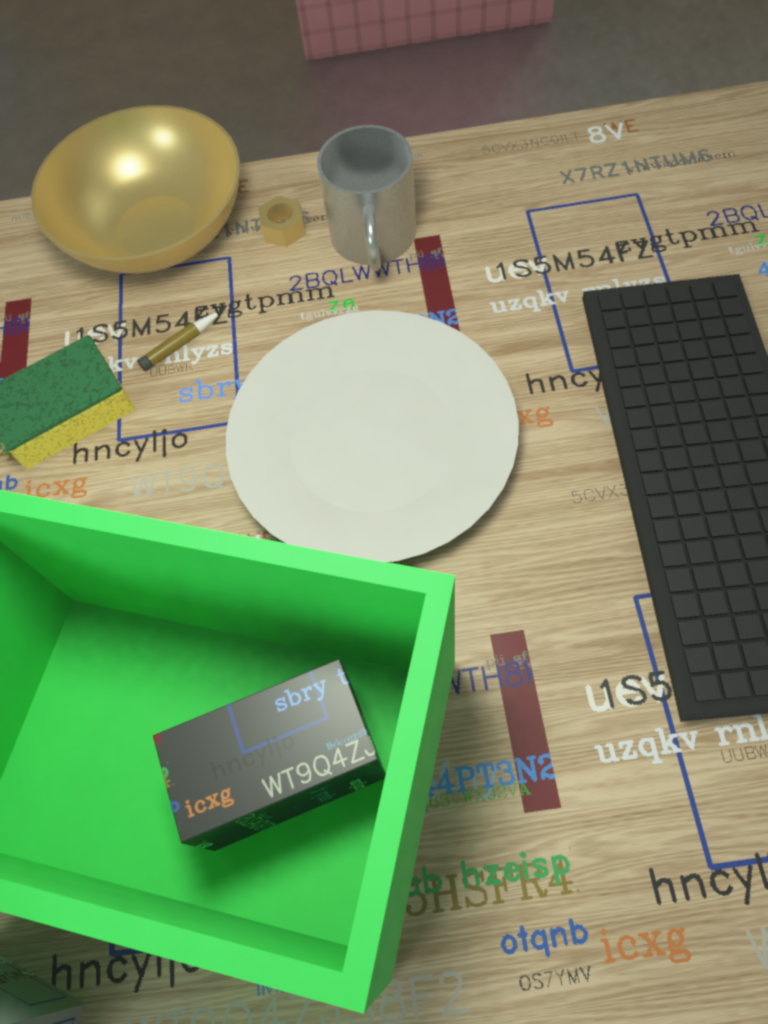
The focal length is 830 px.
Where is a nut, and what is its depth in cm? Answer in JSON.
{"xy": [280, 213], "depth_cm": 76.6}
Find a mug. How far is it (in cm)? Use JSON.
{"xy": [371, 210], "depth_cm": 67.3}
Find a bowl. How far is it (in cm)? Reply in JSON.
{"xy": [137, 188], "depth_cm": 79.6}
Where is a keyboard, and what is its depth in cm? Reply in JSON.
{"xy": [694, 476], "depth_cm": 61.1}
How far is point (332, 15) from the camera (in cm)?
174.1
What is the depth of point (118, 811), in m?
0.551
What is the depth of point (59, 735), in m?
0.576
